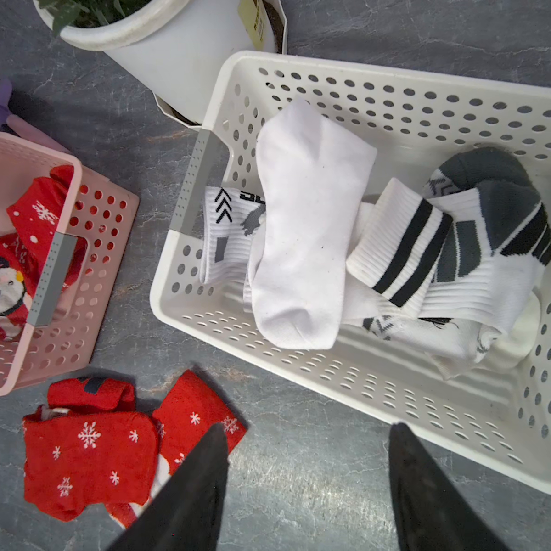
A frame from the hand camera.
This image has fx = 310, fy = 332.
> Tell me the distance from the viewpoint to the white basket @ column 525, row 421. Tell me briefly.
Approximately 21.0 cm.
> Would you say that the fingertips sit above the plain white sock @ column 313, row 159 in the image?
No.
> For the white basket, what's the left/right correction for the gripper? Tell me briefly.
Approximately 14.9 cm right.
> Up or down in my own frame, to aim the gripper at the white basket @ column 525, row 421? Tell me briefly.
Go down.
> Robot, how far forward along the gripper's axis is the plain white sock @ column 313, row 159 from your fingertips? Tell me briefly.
Around 17.7 cm forward.
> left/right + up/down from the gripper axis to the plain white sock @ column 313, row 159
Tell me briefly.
Move the gripper 0.5 cm right and 5.3 cm up.
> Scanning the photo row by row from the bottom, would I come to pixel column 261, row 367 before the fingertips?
No.
